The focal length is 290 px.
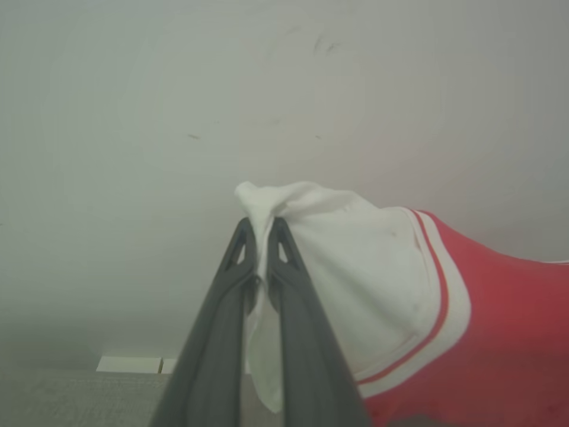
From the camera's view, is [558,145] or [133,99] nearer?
[133,99]

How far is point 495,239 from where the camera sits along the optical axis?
0.36m

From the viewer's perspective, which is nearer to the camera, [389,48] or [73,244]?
[389,48]

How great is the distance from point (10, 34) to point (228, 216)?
249 mm

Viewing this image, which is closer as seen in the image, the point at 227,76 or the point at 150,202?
the point at 227,76

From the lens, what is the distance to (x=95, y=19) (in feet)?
0.73

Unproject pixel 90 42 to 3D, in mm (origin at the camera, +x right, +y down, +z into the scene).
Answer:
(-164, -145, 230)

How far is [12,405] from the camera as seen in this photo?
195mm

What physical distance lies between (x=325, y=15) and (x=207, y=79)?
11.3cm

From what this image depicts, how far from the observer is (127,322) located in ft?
1.29

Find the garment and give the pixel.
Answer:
(520, 344)

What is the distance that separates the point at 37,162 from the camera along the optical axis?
27.8cm

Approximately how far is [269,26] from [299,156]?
0.12 meters

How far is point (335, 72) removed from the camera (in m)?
0.26

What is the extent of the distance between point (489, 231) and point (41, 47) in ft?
1.64

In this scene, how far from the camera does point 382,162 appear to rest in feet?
0.98

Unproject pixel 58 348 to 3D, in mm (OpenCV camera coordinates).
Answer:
(-334, 201, 414)

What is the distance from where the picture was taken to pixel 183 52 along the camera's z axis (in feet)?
0.79
